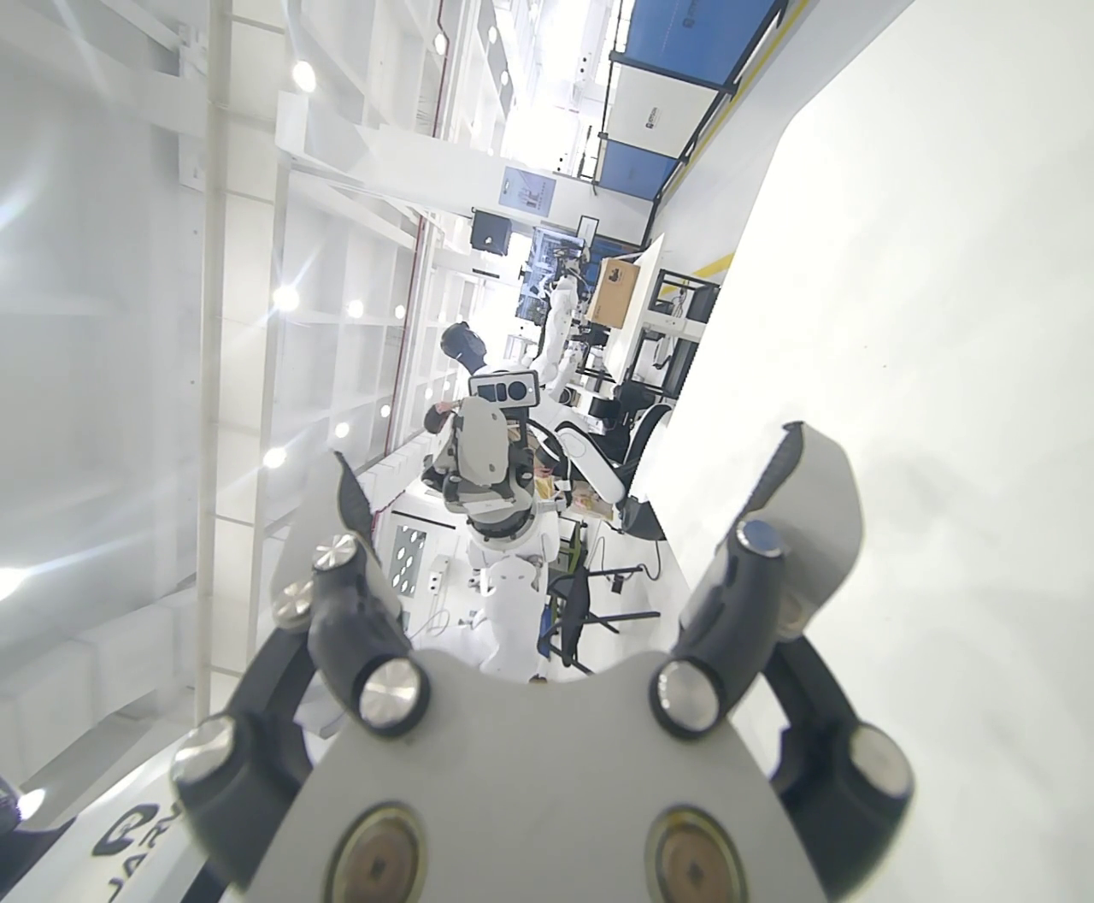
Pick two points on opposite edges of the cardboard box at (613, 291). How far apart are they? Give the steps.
Physical size ≈ 29.9 cm
Edges: (606, 325), (621, 260)
Size in pixels = √((621 - 606)² + (325 - 260)²) = 67 px
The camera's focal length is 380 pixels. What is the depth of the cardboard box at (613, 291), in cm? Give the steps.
Distance from the camera = focal length × physical size / size in pixels = 380 × 29.9 / 67 = 169.6 cm
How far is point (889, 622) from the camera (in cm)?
21.5
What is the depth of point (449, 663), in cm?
6.3
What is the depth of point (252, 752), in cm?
6.1
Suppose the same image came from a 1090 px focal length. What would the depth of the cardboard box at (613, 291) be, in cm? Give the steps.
Distance from the camera = focal length × physical size / size in pixels = 1090 × 29.9 / 67 = 486.4 cm
